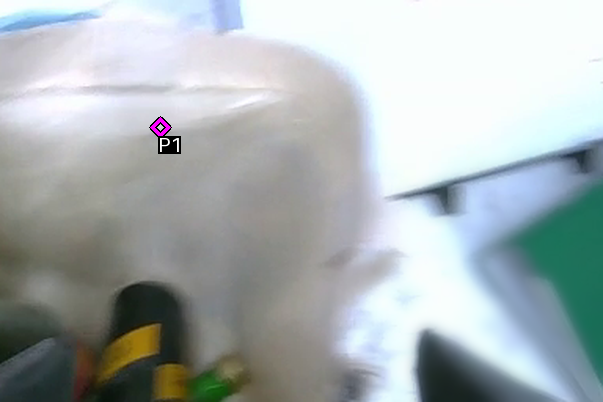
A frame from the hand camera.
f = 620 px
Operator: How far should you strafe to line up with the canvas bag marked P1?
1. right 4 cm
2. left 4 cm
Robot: 2. left 4 cm
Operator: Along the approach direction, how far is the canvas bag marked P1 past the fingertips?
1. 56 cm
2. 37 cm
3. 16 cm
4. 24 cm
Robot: 3. 16 cm
